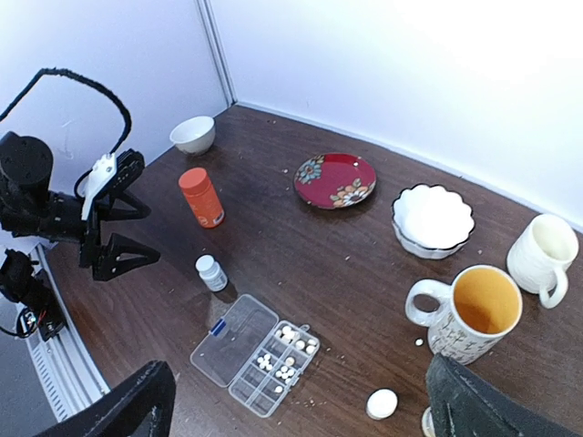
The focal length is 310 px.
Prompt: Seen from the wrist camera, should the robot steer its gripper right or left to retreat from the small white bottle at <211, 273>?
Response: right

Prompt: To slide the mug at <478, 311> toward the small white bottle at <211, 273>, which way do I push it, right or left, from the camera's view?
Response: left

